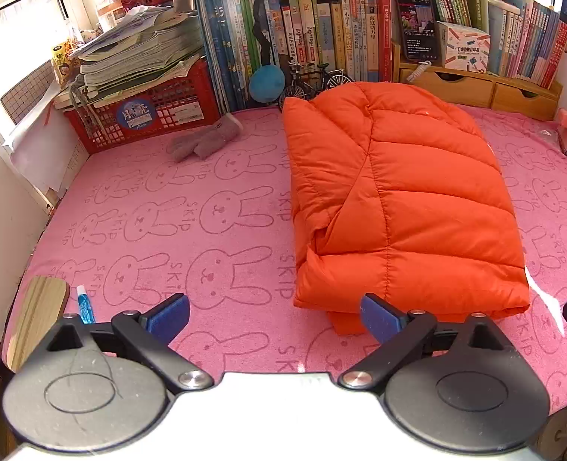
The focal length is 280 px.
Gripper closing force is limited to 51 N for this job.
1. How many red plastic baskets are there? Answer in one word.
One
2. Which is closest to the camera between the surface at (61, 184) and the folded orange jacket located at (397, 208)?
Comparing the surface at (61, 184) with the folded orange jacket located at (397, 208), the nearer to the camera is the folded orange jacket located at (397, 208).
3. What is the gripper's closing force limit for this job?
The closing force limit is 51 N.
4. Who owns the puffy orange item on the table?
Can't tell from the photo
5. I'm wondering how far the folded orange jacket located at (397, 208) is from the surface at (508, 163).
Measured point to point, the surface at (508, 163) and the folded orange jacket located at (397, 208) are 13.8 in apart.
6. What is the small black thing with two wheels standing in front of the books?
A model bicycle
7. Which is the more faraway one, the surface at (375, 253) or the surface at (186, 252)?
Of the two, the surface at (375, 253) and the surface at (186, 252), the farther is the surface at (186, 252).
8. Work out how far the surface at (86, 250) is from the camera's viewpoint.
In this image, the depth of the surface at (86, 250) is roughly 14.2 in.
